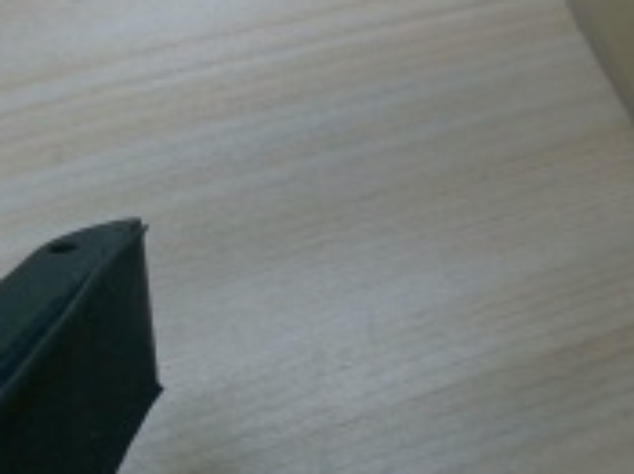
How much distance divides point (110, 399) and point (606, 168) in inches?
3.99

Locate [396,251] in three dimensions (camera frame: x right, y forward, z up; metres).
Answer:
(0.014, 0.136, -0.002)

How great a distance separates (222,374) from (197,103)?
0.054 metres

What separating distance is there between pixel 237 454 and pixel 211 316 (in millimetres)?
23

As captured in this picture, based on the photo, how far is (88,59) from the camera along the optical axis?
155 millimetres

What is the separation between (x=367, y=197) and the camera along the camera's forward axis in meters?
0.141

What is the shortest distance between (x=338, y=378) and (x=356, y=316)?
11 mm

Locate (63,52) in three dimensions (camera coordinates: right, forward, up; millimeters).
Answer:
(-49, 156, 36)

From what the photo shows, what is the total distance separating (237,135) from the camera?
0.147 meters

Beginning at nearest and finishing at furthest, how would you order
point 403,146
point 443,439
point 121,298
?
point 121,298, point 443,439, point 403,146

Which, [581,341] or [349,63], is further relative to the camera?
[349,63]

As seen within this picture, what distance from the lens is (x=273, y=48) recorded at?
15.6cm

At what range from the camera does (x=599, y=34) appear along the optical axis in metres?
0.150

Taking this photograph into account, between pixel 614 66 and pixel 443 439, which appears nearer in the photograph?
pixel 443 439

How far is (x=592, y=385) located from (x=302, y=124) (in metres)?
0.070

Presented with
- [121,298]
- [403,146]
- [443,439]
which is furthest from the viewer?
[403,146]

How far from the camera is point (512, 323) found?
130mm

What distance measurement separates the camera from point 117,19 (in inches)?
6.27

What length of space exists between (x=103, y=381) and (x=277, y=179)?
6.8 centimetres

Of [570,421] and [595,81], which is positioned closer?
[570,421]

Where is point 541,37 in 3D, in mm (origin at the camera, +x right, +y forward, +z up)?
(47, 158, 41)

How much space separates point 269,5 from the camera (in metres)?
0.161

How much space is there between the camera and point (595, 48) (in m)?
0.153
